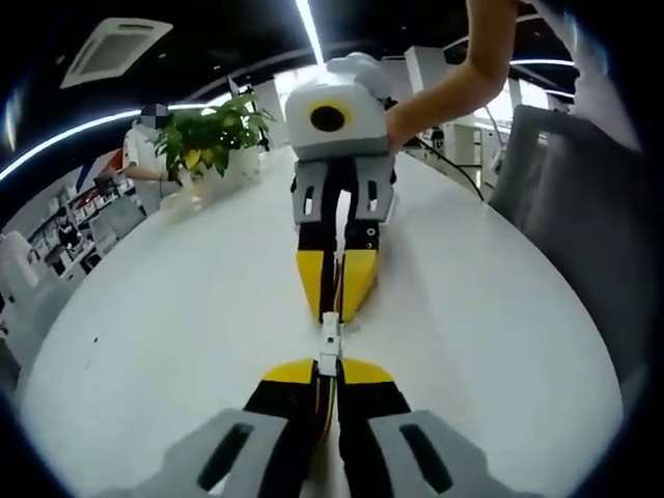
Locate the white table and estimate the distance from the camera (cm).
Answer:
(156, 342), 16.1 cm

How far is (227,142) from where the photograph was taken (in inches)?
20.30

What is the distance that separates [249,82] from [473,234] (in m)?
6.401

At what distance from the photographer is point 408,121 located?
0.660ft

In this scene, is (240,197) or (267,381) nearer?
(267,381)

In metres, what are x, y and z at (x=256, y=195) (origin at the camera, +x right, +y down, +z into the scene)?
(-0.175, -0.149, 0.486)

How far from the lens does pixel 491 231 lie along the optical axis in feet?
0.662

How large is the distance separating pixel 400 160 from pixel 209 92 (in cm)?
638.3

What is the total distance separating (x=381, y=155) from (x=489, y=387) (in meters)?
0.183

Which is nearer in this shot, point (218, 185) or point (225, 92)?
point (218, 185)

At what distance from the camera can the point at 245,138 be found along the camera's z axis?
21.72 inches

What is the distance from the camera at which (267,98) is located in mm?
4348

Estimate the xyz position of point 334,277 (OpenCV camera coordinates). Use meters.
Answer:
(0.003, 0.014, 0.162)

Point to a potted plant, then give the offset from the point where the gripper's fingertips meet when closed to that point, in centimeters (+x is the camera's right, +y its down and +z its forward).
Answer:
(213, 135), offset (-32.2, -39.1, 35.0)

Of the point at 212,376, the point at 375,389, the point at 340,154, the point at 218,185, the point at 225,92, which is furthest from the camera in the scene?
the point at 225,92

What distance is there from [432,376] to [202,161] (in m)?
0.632

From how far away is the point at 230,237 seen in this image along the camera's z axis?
31.9 cm

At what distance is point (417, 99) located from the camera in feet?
0.641

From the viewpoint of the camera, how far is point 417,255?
19.8 centimetres

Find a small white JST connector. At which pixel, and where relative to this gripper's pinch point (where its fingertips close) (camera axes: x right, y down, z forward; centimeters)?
(328,348), offset (0.1, 0.5, 0.3)
